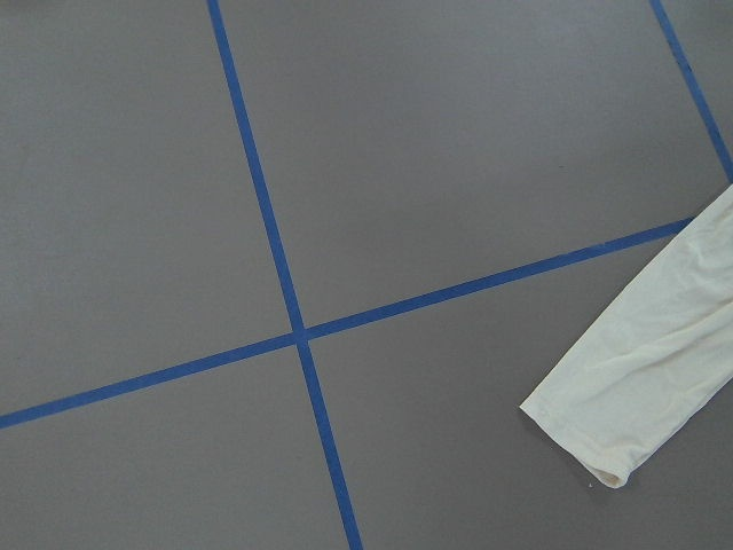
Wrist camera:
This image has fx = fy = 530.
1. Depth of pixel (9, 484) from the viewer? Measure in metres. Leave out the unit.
0.414
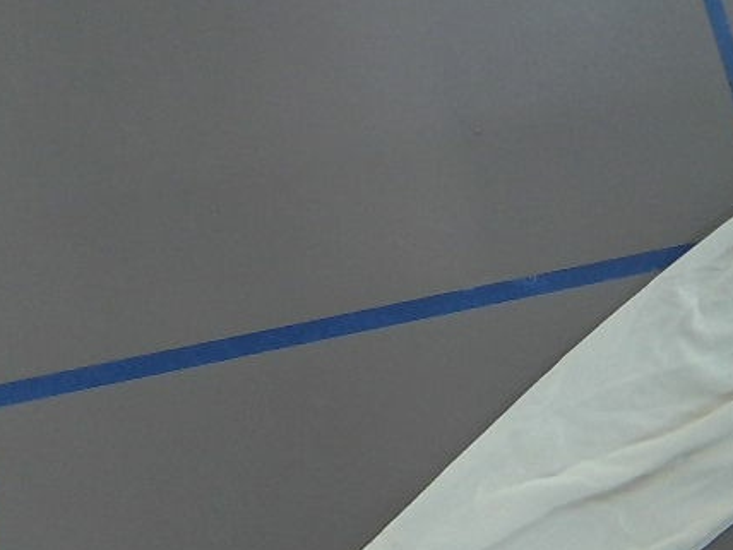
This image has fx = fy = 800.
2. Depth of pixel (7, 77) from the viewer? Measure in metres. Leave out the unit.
0.366
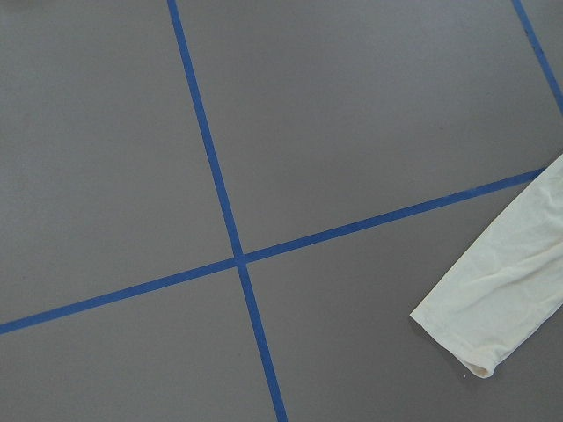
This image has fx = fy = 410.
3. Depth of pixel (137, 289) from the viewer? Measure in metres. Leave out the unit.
0.429
